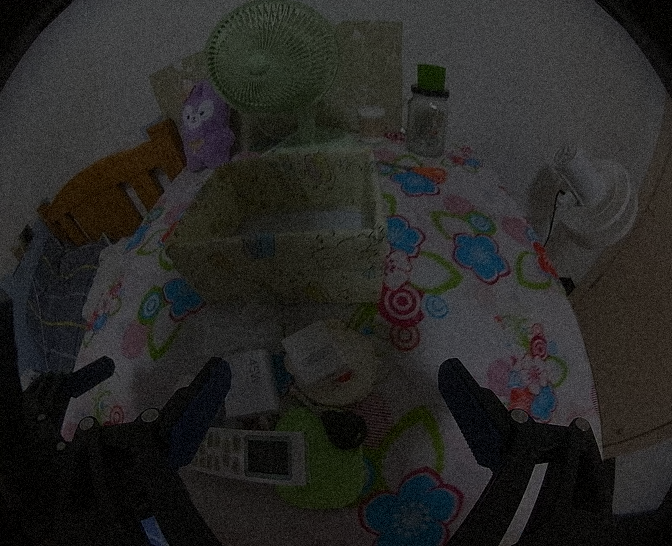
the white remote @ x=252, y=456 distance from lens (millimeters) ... 161
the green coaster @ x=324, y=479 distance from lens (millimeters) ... 163
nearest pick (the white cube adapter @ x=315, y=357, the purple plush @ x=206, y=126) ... white cube adapter
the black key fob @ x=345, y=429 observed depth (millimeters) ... 180
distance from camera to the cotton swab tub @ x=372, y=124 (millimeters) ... 445
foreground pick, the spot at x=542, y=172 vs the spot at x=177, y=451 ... spot at x=177, y=451
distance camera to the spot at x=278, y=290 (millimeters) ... 241
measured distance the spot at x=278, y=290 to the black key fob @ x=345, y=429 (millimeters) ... 138
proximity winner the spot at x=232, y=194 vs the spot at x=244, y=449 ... spot at x=244, y=449
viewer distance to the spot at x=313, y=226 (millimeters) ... 323
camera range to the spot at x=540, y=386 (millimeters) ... 184
